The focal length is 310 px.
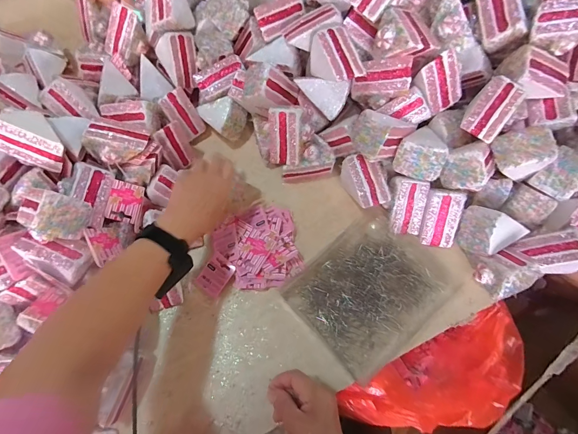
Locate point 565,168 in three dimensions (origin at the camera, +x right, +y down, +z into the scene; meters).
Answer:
(0.406, -0.070, 0.474)

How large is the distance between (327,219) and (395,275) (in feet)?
0.47

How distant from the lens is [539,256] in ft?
1.61

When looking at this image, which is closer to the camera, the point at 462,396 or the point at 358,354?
the point at 358,354

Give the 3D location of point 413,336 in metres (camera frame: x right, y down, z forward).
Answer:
(0.182, 0.175, 0.453)

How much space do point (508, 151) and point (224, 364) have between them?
1.706ft

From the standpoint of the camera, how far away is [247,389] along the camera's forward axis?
436 mm

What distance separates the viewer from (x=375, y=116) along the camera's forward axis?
454mm

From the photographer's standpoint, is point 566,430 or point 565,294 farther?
point 566,430

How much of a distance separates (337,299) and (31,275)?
0.44m

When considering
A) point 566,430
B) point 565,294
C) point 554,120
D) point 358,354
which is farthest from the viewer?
point 566,430

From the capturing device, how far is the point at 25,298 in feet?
1.37

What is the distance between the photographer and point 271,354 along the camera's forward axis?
456 mm

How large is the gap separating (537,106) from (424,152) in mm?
219

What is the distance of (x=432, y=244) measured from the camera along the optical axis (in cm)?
51.9

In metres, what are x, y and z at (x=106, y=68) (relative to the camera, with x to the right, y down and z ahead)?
(-0.338, -0.273, 0.577)

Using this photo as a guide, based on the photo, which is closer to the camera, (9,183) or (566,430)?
(9,183)

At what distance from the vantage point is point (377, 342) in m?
0.46

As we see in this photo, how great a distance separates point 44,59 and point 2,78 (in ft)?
0.29

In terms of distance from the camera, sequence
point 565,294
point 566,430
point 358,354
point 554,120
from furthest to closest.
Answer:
point 566,430
point 565,294
point 554,120
point 358,354

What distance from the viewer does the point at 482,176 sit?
1.472 feet

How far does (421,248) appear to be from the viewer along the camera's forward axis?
0.52 meters

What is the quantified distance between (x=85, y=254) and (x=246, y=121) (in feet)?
1.16
